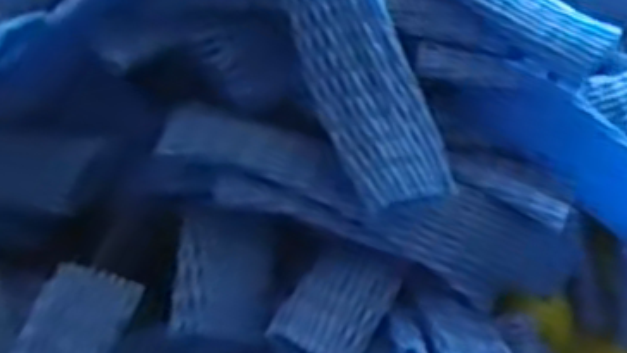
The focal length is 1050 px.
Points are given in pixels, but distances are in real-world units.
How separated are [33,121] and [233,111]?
0.132m

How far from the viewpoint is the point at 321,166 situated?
632 millimetres

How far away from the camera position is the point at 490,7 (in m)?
0.661

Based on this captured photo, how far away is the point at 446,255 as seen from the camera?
2.080ft

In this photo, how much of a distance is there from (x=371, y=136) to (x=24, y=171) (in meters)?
0.233

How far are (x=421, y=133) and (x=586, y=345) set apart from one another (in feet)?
0.680

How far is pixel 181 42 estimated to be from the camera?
672mm

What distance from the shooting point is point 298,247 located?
640 mm

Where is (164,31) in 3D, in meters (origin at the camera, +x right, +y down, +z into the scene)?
(-0.092, -0.091, 0.668)

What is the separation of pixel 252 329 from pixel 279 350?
0.102 ft

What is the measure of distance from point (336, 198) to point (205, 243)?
8.1 cm

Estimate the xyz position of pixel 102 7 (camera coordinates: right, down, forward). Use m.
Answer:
(-0.127, -0.103, 0.654)

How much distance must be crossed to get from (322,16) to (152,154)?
13.3 cm

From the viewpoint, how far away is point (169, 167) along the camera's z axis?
2.156 ft

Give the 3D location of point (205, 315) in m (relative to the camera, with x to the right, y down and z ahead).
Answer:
(-0.060, 0.079, 0.614)

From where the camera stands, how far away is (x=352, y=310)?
607mm

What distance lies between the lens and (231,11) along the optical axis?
66.4cm

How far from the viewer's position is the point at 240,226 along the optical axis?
0.640 meters
